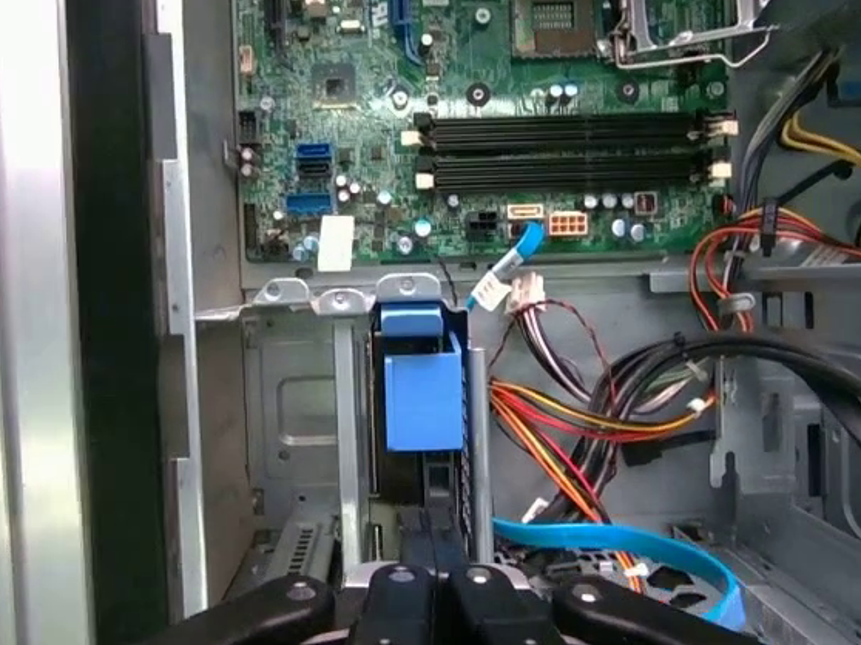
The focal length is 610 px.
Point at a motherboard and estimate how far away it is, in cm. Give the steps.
Location: (440, 91)
Edges: (238, 93), (725, 93)
Size in pixels = 725 − 238 = 487 px
Actual size ≈ 24.7 cm
Depth = focal length × actual size ÷ size in pixels = 610 × 24.7 ÷ 487 = 30.9 cm
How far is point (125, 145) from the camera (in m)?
0.151
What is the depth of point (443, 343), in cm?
17.5
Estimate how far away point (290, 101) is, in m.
0.308
